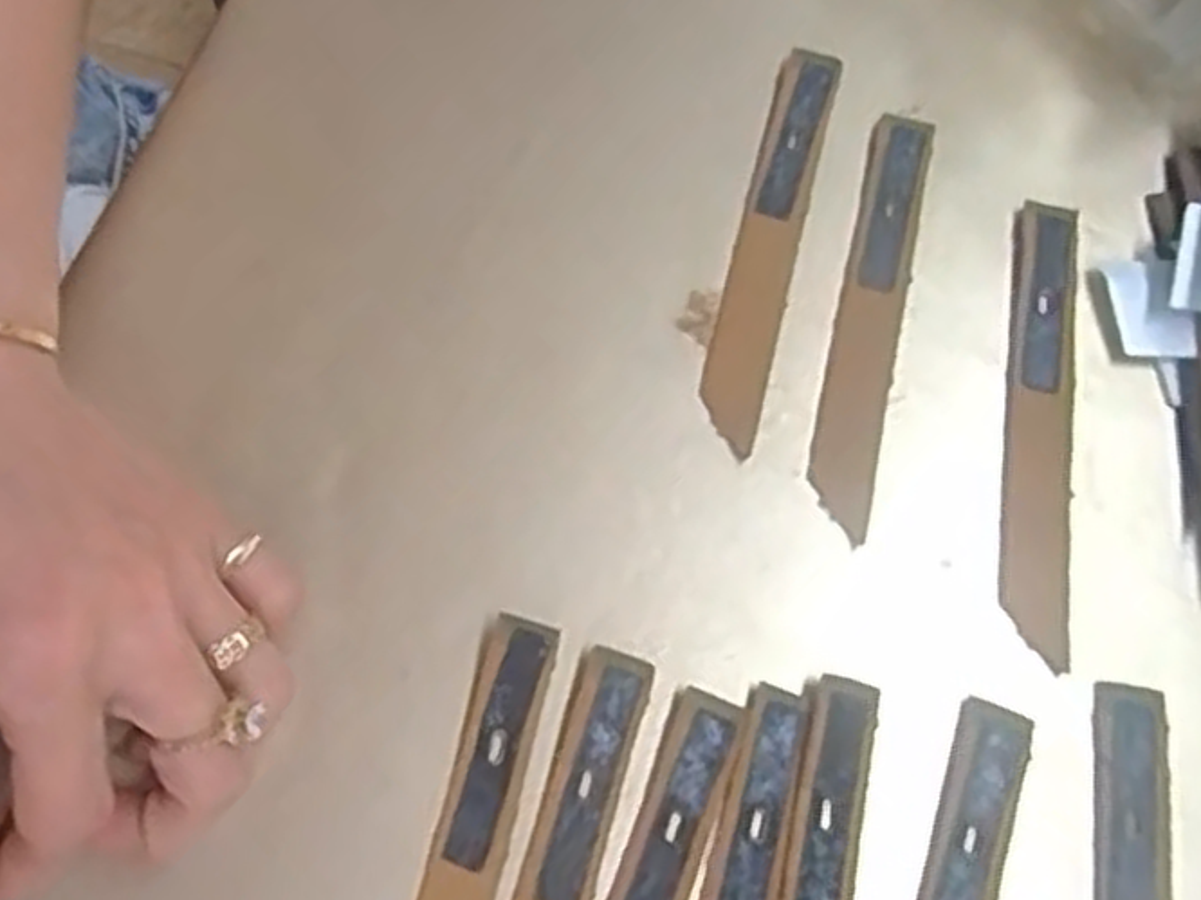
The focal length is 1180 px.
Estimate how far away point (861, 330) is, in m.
0.317
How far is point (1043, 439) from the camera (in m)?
0.306
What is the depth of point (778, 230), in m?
0.327
